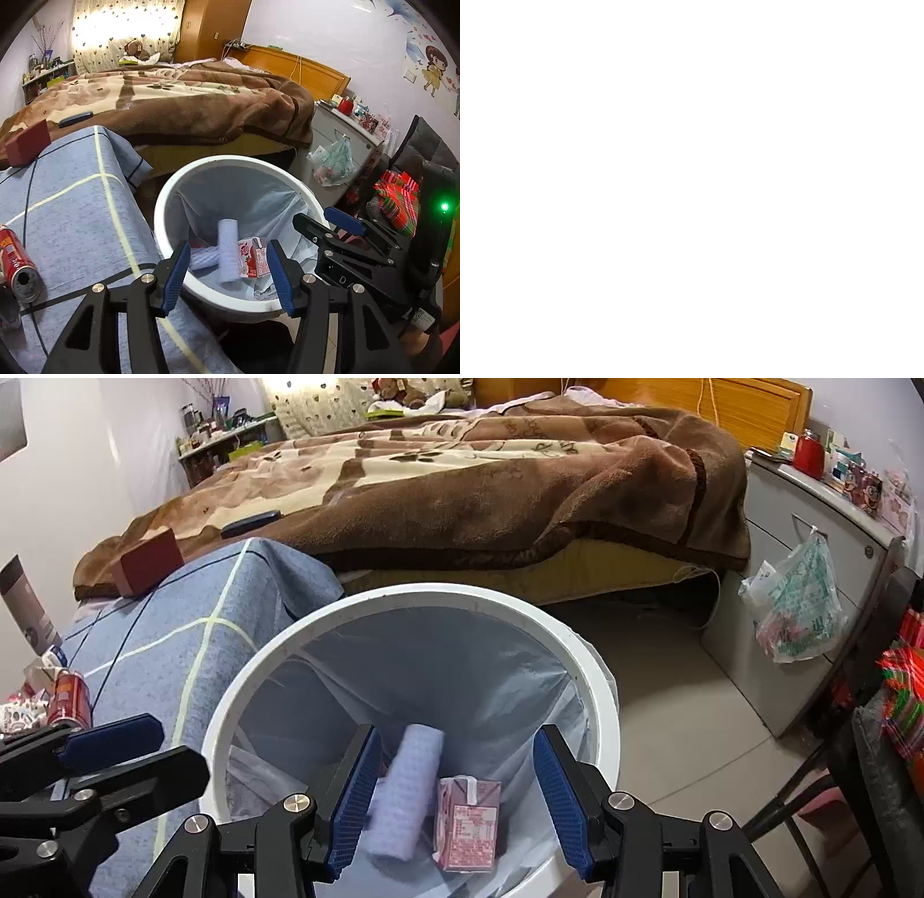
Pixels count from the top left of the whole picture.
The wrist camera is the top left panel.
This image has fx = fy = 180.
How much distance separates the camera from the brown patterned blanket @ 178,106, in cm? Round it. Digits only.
52
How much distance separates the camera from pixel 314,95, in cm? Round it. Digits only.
101
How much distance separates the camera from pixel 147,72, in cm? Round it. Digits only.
95
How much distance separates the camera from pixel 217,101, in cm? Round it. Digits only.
61
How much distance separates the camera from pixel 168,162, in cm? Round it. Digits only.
58
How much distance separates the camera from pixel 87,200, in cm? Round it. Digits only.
18
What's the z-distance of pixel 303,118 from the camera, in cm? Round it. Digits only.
79
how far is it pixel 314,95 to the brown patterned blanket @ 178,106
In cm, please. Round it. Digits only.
104
